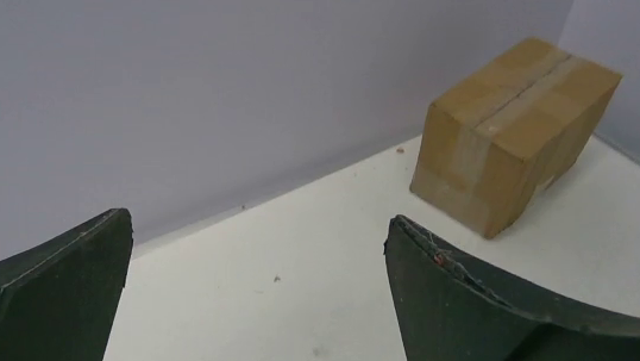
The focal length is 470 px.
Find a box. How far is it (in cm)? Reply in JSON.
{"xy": [510, 128], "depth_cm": 57.5}
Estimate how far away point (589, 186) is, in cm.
72.3
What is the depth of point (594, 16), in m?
0.81
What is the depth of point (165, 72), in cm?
55.7
